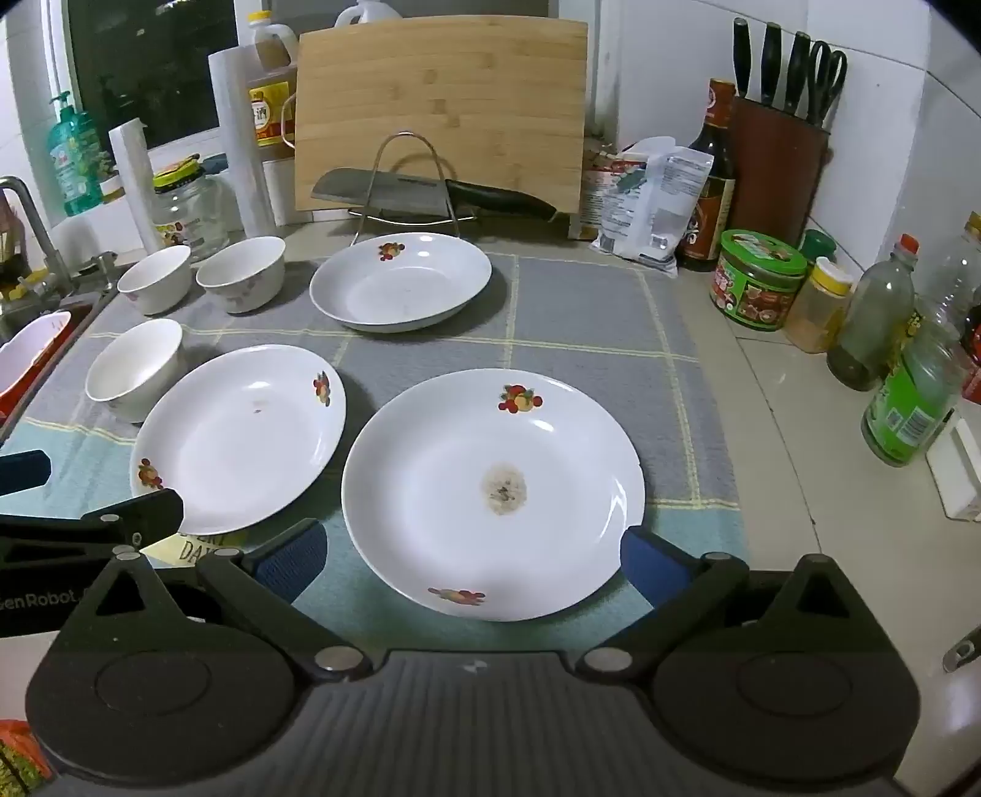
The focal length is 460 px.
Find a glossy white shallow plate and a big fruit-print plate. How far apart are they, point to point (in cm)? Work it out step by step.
Glossy white shallow plate: pixel (406, 281), depth ≈ 46.3 cm
Big fruit-print plate: pixel (492, 491), depth ≈ 28.2 cm
Offset across the image ≈ 20.8 cm
Depth offset = 46.3 - 28.2 = 18.1 cm
Distance = √(offset across the image² + depth offset²) = √(20.8² + 18.1²) = 27.6 cm
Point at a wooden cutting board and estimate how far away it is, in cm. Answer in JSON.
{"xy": [495, 89], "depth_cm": 41.7}
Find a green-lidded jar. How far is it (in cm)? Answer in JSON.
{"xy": [761, 272], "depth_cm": 36.7}
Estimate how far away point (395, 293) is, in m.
0.449
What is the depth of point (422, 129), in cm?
44.8
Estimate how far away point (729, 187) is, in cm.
40.8
